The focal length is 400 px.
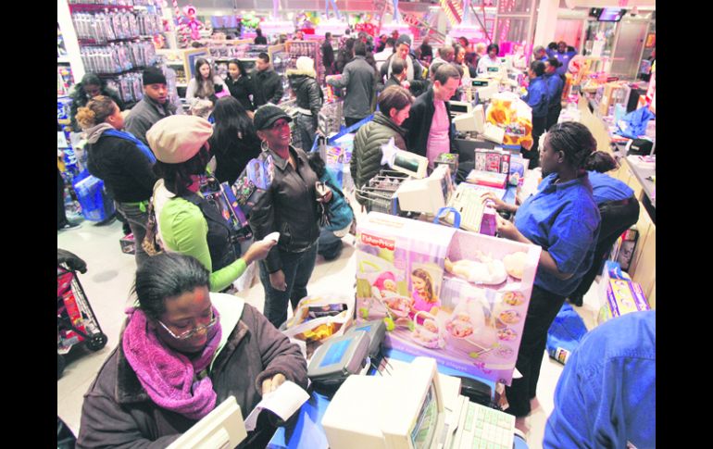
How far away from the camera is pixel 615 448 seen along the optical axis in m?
1.04

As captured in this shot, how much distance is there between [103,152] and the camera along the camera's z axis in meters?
3.05

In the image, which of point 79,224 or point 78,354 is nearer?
point 78,354

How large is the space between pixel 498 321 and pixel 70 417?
284 centimetres

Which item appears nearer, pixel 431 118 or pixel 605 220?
pixel 605 220

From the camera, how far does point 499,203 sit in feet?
9.10

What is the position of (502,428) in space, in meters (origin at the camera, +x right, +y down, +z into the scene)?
(0.53, 0.74, 1.47)

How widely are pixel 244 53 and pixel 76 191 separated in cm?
637

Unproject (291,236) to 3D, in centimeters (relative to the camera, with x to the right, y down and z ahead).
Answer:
(-43, 8, 264)

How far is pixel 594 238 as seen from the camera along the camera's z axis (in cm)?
211

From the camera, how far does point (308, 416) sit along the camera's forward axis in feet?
5.48

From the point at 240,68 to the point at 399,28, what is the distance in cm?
1130

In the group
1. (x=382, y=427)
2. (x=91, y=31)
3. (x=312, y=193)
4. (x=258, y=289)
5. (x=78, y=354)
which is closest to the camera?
(x=382, y=427)

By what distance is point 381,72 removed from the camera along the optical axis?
26.4ft

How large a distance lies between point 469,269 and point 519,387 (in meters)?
1.22

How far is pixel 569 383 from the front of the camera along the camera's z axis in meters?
1.14

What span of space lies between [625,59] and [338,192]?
1557 centimetres

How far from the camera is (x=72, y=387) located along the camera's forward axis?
116 inches

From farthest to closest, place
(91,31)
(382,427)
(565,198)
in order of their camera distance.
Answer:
(91,31) > (565,198) > (382,427)

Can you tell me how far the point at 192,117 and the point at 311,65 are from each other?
427cm

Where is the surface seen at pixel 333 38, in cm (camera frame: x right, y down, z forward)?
(-71, -582, 1261)

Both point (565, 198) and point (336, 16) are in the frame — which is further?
point (336, 16)

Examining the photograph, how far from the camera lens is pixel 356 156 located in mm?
3348
